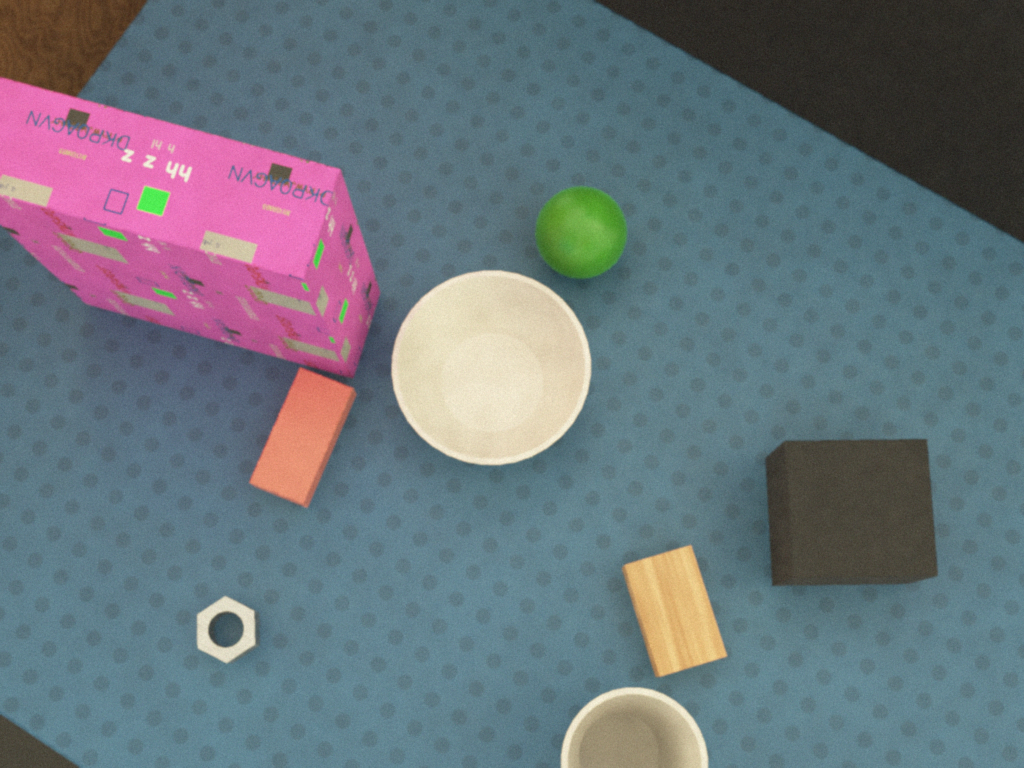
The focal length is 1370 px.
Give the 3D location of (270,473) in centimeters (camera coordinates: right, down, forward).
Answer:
(-13.9, 5.2, 79.2)

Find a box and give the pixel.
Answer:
(187,227)

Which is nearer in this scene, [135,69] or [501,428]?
[501,428]

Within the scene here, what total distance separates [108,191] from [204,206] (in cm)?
4.5

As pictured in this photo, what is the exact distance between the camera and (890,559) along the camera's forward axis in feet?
2.43

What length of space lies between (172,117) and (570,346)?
0.29 meters

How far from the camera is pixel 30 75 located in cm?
107.5

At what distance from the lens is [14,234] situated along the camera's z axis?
70.3 centimetres

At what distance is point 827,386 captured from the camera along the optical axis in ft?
2.70

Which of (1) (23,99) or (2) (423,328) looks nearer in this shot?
(1) (23,99)

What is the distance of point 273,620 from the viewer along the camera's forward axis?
79.2 cm

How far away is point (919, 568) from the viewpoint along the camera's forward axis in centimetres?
74.0

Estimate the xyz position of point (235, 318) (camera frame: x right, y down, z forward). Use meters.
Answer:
(-0.151, -0.036, 0.750)

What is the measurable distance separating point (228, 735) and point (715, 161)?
449mm

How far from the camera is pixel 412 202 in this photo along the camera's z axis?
84.8 cm

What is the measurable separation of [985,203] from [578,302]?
0.55 meters

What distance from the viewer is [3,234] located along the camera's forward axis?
84.3 centimetres

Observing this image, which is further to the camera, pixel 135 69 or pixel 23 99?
pixel 135 69
